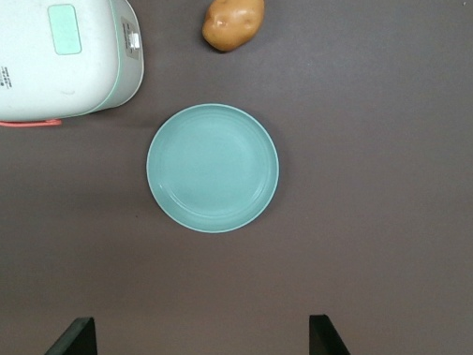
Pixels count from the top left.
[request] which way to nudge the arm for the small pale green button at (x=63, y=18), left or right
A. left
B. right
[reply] A
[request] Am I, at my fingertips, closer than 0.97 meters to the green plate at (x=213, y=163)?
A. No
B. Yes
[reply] B
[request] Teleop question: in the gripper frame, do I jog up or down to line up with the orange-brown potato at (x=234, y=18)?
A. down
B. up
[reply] B
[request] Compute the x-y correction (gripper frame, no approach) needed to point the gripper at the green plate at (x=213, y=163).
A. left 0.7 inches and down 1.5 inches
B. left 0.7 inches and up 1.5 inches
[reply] B
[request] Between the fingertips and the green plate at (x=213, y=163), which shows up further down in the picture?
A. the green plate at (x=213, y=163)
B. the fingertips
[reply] B
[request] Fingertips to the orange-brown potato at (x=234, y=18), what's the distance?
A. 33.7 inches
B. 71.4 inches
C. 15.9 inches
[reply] C
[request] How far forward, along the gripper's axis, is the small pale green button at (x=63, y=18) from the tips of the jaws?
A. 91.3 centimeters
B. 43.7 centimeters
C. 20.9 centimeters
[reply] C
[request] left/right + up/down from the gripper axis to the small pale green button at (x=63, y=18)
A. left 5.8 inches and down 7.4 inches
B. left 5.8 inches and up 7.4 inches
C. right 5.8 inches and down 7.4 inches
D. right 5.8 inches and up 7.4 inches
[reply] B
